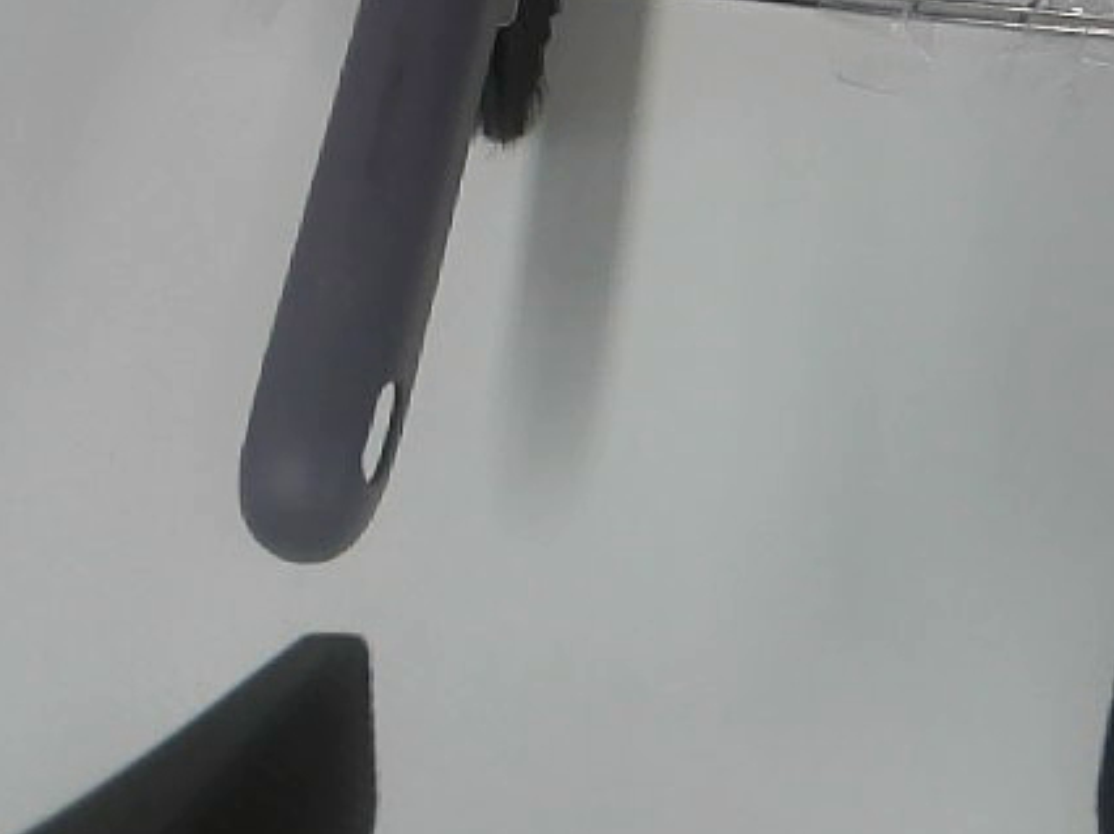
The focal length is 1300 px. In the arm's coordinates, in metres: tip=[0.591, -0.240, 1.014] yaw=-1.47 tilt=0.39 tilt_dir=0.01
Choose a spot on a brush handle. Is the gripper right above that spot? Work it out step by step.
Brush handle: at (398, 223)
Going straight down, the gripper lands at: (681, 507)
Offset right in the image ≈ -0.063 m
Offset up in the image ≈ 0.068 m
Image right, in the arm's axes = (cos(yaw), sin(yaw)) = (cos(-1.47), sin(-1.47)) = (0.101, -0.995)
Image up, in the arm's axes = (-sin(yaw), cos(yaw)) = (0.995, 0.101)
Move = offset right * image right + offset up * image up = -0.063 * (0.101, -0.995) + 0.068 * (0.995, 0.101) = (0.061, 0.070) m
Goal = tip + move = (0.591, -0.240) + (0.061, 0.070) = (0.652, -0.170) m
Distance to move = sqrt(0.061^2 + 0.070^2) = 0.093 m
Lined up (within 0.02 m)? 0.093 >= 0.02, so no
